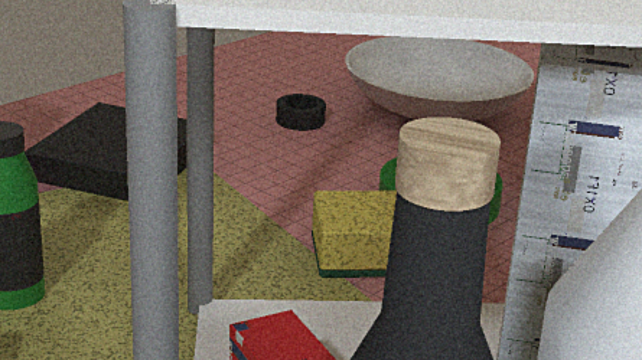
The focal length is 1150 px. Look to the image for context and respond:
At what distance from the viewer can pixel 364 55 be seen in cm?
120.0

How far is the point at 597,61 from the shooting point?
0.46 m

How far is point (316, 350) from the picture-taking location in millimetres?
652

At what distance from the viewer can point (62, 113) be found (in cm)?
110.6

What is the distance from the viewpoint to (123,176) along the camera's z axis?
3.074 ft

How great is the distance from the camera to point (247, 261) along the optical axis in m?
0.87

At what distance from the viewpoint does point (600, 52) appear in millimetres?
468
